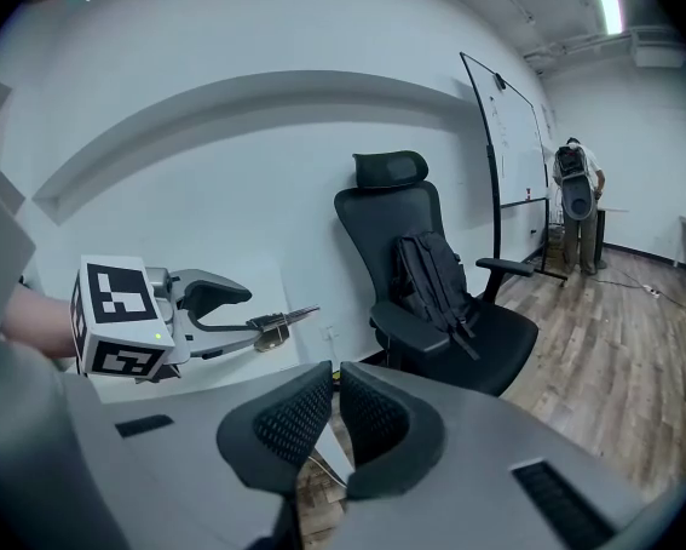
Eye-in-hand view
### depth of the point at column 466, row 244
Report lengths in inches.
I'd estimate 48.8 in.

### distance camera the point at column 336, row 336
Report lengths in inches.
I'd say 39.6 in.

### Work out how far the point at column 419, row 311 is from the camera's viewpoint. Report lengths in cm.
63.3 cm.

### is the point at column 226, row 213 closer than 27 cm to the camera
Nope

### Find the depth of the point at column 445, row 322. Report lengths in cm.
Somewhere near 65.2 cm.

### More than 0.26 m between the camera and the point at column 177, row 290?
Nope

